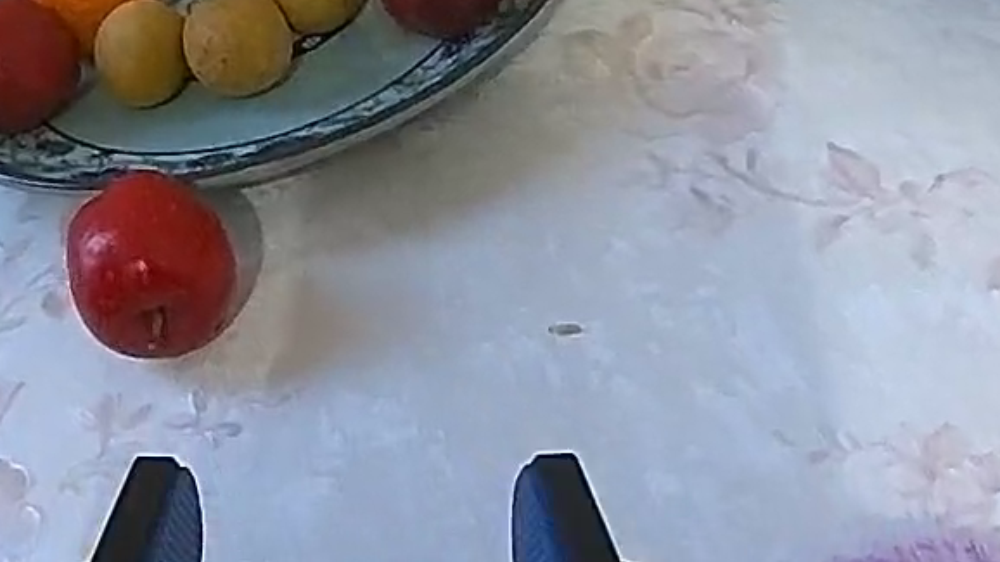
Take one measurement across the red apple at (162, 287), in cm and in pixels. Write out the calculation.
Actual size ≈ 3.3 cm
Edge pixels: (162, 173), (162, 360)
Size in pixels = 360 − 173 = 187 px
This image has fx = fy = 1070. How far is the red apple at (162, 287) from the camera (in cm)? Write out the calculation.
Depth = focal length × actual size ÷ size in pixels = 1070 × 3.3 ÷ 187 = 18.9 cm
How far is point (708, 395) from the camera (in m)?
0.166
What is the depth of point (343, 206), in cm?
21.5
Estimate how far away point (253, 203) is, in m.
0.221
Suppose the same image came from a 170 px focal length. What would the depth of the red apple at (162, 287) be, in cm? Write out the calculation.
Depth = focal length × actual size ÷ size in pixels = 170 × 3.3 ÷ 187 = 3.0 cm
